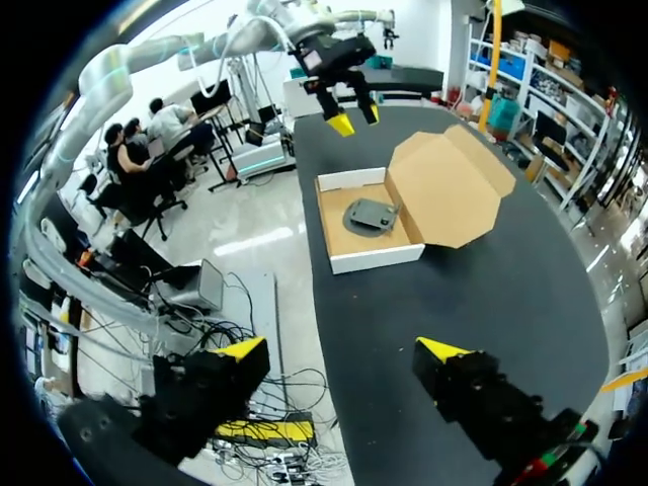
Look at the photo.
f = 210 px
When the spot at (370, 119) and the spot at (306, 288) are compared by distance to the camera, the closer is the spot at (370, 119).
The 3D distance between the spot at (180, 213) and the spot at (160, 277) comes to 128.2 cm.
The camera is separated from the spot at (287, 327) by 103.0 cm.
